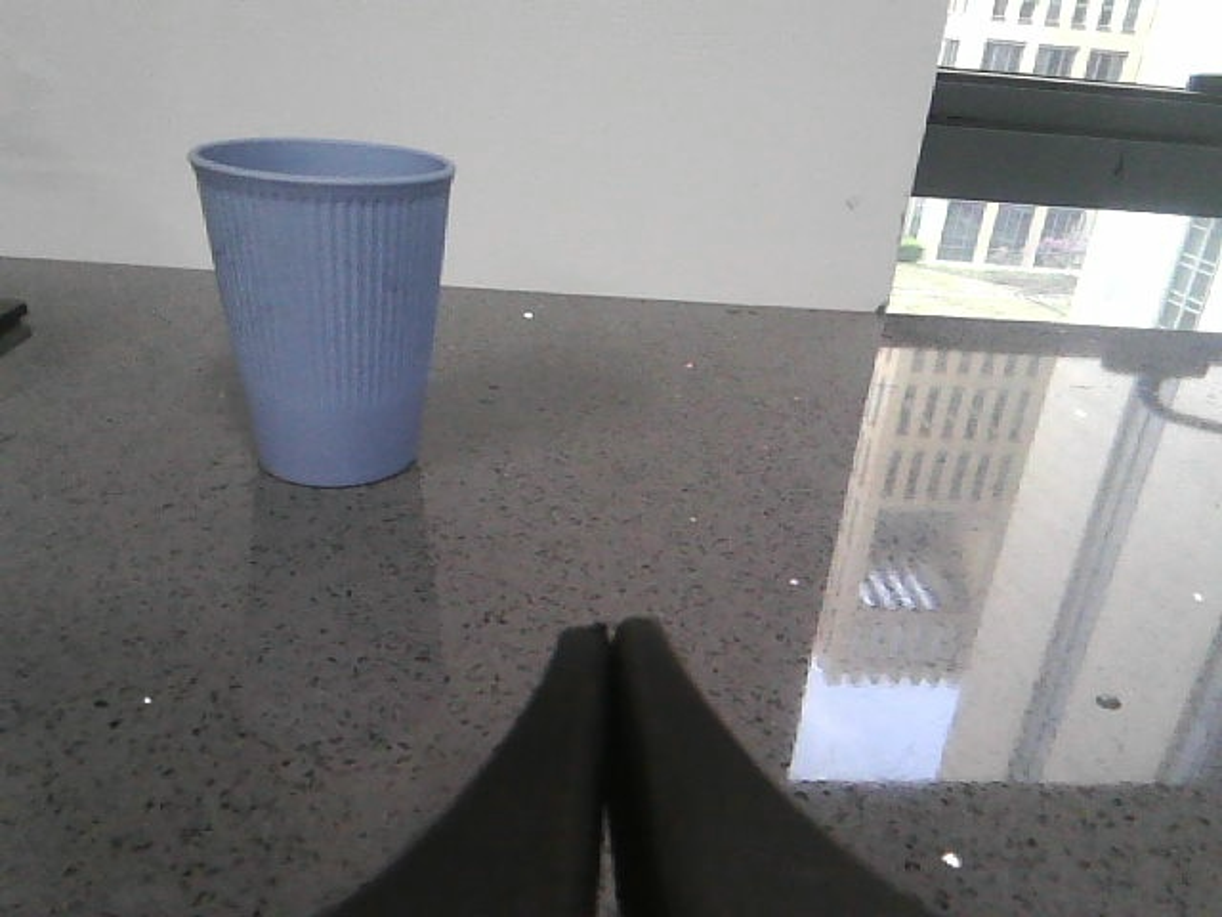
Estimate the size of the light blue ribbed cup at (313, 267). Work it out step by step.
Physical span ≈ 12.5 cm
Edges: (297, 482), (323, 139)
Span in the image = √((323 − 297)² + (482 − 139)²) = 344 px
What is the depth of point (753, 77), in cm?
53.3
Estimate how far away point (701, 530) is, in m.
0.325
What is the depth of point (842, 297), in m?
0.592
